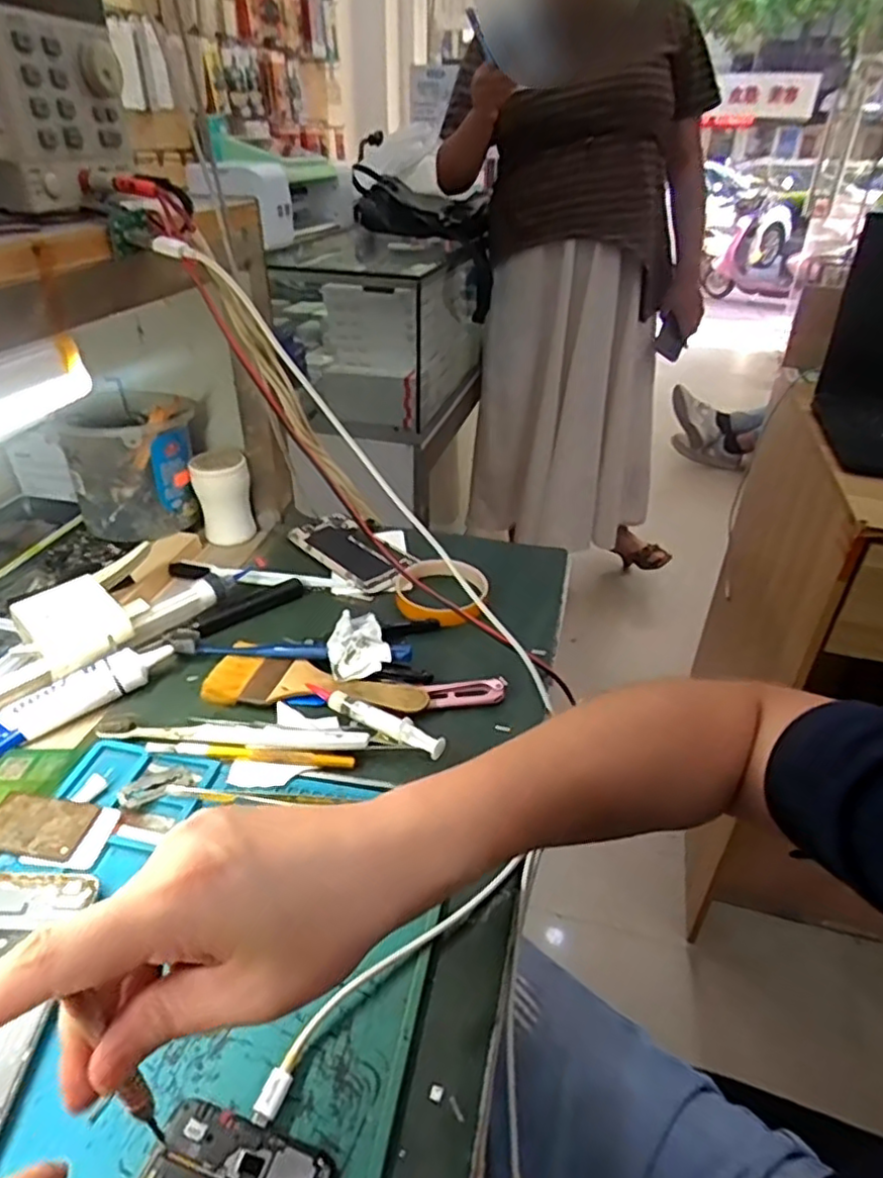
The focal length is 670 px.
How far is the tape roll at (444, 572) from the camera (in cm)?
60.1
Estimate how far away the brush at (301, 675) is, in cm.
48.8
